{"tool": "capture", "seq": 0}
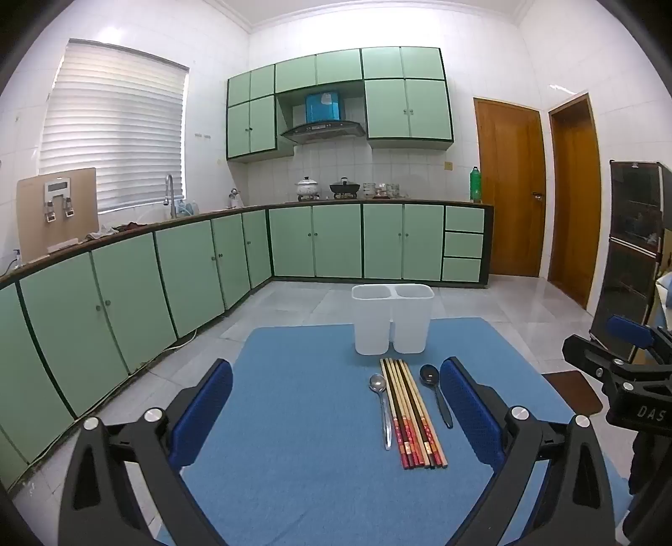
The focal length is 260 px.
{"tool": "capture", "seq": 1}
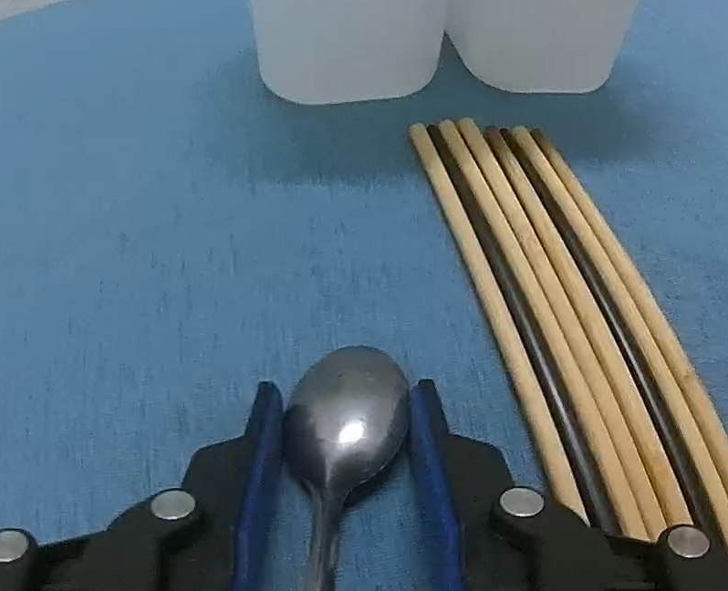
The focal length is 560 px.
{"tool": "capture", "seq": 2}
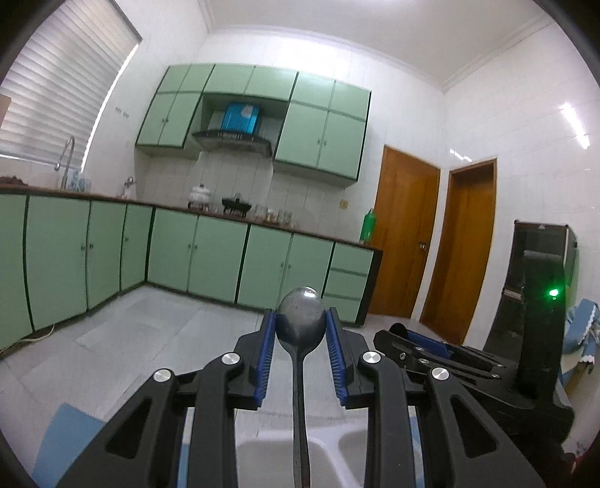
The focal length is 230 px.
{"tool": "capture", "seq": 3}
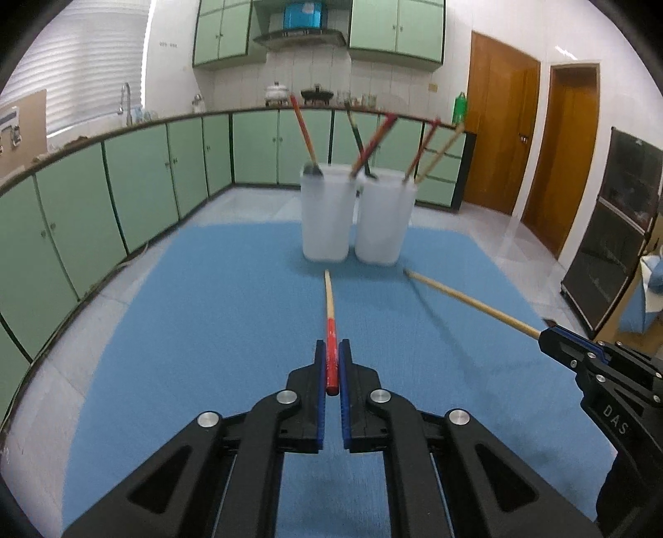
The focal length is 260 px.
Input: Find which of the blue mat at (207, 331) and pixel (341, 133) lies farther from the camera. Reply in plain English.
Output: Between the blue mat at (207, 331) and pixel (341, 133), the more distant from the lens is pixel (341, 133).
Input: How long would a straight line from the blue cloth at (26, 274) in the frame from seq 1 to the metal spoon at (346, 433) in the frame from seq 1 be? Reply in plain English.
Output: A straight line from the blue cloth at (26, 274) in the frame from seq 1 to the metal spoon at (346, 433) in the frame from seq 1 would be 104 millimeters long.
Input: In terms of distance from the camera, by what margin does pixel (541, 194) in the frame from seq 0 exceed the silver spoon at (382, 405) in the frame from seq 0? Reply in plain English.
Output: Behind the silver spoon at (382, 405) in the frame from seq 0, at a greater camera distance, sits pixel (541, 194) in the frame from seq 0, by 1665 millimeters.
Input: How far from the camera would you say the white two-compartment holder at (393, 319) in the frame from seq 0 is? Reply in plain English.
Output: The range from the camera to the white two-compartment holder at (393, 319) in the frame from seq 0 is 449 millimeters.
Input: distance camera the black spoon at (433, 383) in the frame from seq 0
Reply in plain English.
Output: From where the picture was taken, the black spoon at (433, 383) in the frame from seq 0 is about 370 millimeters away.
